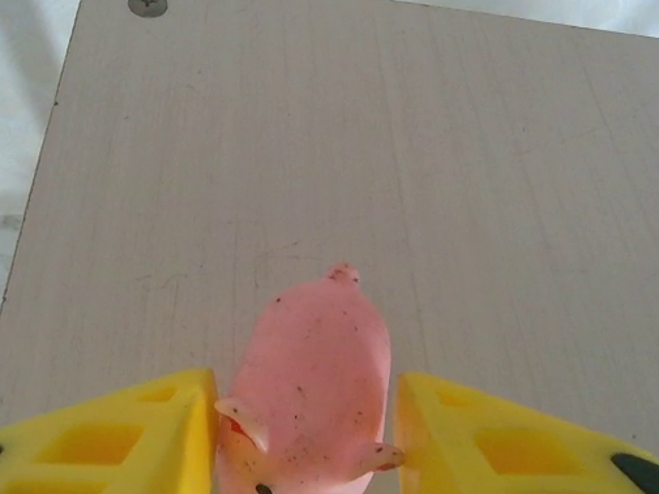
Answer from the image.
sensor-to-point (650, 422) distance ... 129 mm
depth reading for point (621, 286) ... 147 mm
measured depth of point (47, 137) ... 128 mm
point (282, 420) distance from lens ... 83 mm
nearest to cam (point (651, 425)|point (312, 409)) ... point (312, 409)
